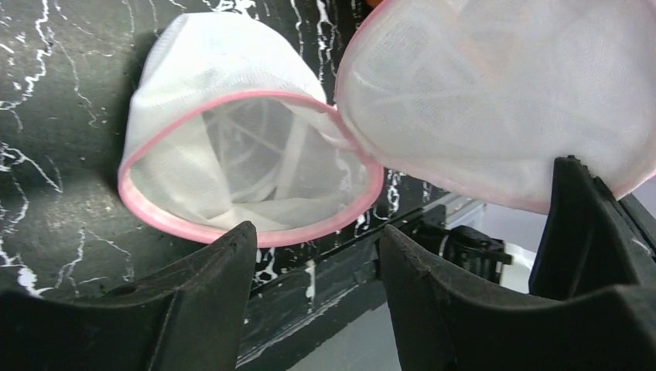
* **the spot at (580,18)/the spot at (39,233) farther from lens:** The spot at (39,233)
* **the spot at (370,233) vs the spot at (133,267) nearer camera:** The spot at (133,267)
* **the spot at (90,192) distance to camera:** 238 millimeters
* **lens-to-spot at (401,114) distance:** 181 millimeters
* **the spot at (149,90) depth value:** 213 millimeters
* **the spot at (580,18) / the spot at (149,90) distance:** 228 millimeters
